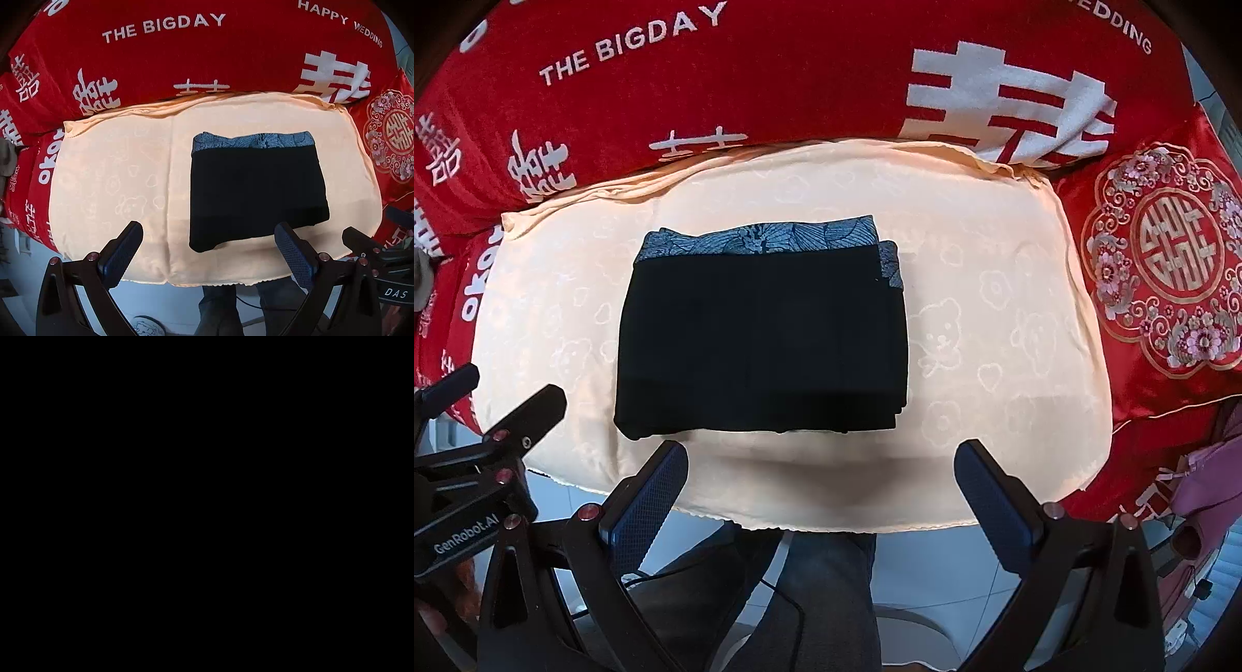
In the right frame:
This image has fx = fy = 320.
- Is the black pants at pixel column 762, row 337 further away from the camera than the peach cloth at pixel column 999, row 337? (Y/N)
- N.
- Is the surface at column 797, row 168 further away from the camera than the surface at column 879, row 584? (Y/N)
- N.
- Is the surface at column 679, row 344 further away from the camera than the surface at column 1030, row 150? (Y/N)
- N.
- Is the surface at column 1008, row 153 further away from the camera than the surface at column 783, row 274? (Y/N)
- Y.
- Is the surface at column 988, row 220 further away from the camera than the red bedspread at pixel column 725, row 88? (Y/N)
- Y.
